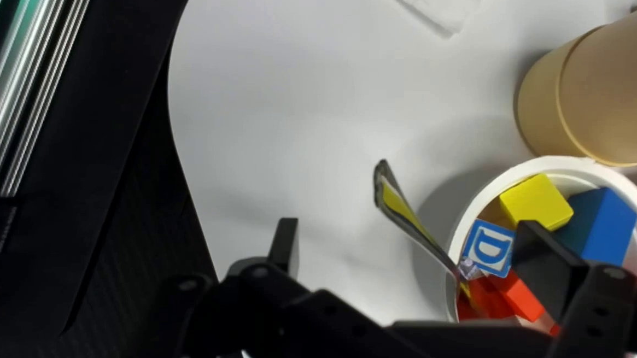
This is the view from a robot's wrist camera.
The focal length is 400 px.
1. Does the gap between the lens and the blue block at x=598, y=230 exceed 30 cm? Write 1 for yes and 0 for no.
0
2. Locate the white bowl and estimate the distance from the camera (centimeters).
x=550, y=164, 24 cm
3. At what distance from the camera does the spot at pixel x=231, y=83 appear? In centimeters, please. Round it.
28
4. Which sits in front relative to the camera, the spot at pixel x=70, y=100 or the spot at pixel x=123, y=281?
spot at pixel x=70, y=100
